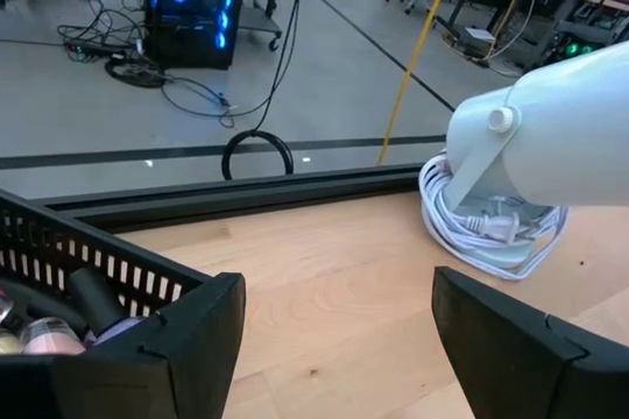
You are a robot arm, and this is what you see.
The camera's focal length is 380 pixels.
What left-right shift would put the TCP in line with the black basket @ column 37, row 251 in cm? 14.0 cm to the left.
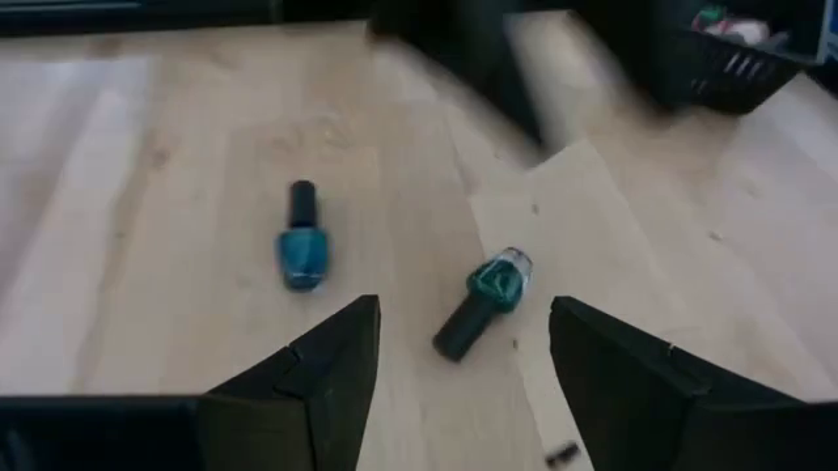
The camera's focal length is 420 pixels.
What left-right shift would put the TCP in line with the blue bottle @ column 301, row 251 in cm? 6.9 cm to the left.
